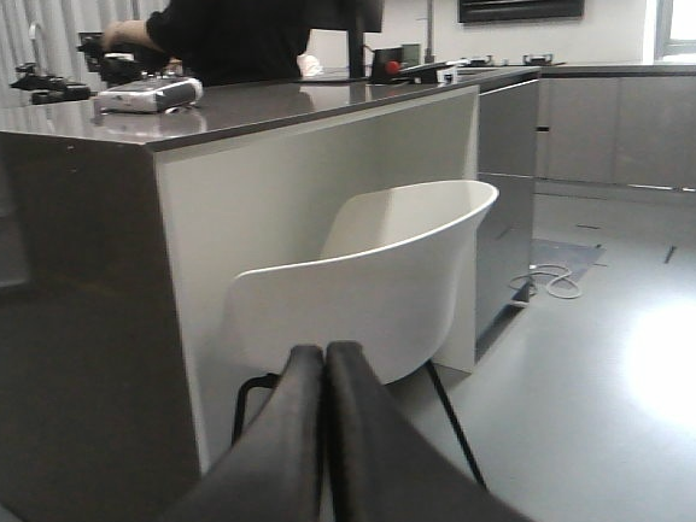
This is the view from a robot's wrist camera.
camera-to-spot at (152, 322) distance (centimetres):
86.0
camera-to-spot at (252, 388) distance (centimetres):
116.5
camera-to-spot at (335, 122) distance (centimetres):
106.5
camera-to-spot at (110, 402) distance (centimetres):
98.7
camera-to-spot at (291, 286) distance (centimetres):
93.2
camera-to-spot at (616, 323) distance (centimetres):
225.7
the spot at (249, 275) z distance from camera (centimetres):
93.8
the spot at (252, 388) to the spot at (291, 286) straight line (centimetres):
32.7
